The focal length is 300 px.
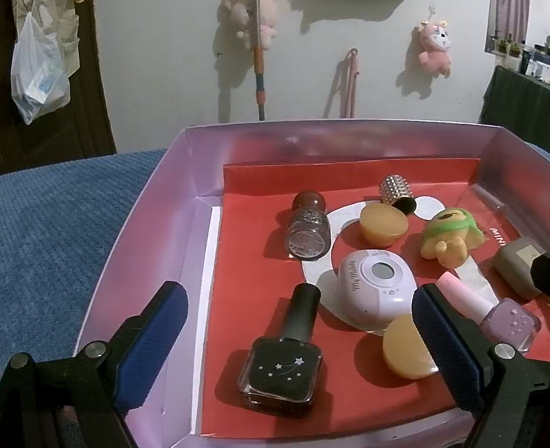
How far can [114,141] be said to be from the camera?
1258mm

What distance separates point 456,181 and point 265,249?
8.06 inches

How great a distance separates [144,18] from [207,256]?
1.194 metres

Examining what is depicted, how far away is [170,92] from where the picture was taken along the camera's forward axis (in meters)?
1.143

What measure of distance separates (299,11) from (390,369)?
1.211 metres

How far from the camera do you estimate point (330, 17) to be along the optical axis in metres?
0.975

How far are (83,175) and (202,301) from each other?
0.257 m

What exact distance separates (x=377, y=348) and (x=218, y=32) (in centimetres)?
120.4

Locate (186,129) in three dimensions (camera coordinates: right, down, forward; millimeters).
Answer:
(-73, -75, 231)

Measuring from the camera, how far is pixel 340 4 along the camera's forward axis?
94.0 centimetres

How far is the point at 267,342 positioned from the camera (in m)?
0.138

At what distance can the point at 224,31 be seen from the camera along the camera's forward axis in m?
0.999

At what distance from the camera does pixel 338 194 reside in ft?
0.869

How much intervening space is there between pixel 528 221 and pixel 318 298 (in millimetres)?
221

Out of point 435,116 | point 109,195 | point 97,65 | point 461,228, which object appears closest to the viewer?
point 461,228

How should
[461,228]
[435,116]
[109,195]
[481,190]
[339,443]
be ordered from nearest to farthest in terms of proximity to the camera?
1. [339,443]
2. [461,228]
3. [481,190]
4. [109,195]
5. [435,116]

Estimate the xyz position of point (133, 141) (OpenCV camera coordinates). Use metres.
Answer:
(-0.664, -0.367, 1.270)

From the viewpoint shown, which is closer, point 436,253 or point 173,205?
point 436,253

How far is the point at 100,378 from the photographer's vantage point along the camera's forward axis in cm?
6.1

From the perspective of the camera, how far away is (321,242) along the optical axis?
20.0 centimetres

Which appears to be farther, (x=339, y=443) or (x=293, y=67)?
(x=293, y=67)

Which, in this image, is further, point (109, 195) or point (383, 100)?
point (383, 100)

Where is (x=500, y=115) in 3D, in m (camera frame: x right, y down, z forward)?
(1.087, -0.511, 1.105)
